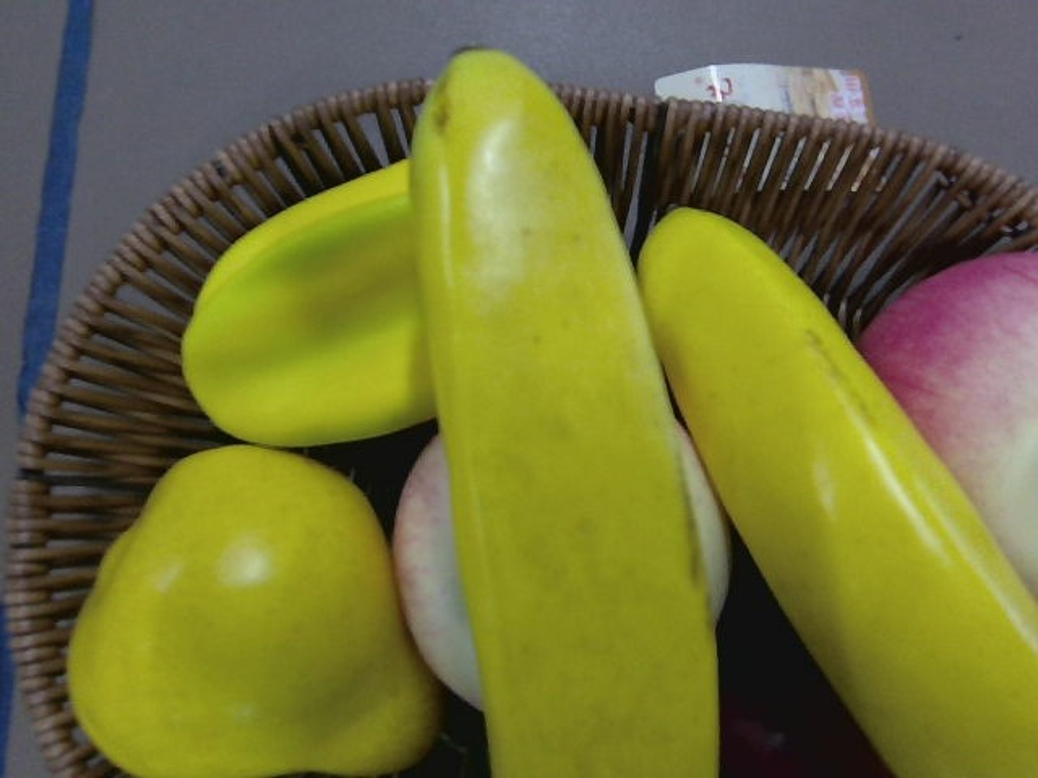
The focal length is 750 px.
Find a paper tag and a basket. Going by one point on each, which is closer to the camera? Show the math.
Paper tag: pixel (827, 93), depth ≈ 24.3 cm
Basket: pixel (863, 206), depth ≈ 21.0 cm
Compare the depths: 21.0 < 24.3
Closer to the camera: basket
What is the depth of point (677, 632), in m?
0.125
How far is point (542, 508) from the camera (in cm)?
12.3
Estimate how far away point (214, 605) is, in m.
0.145
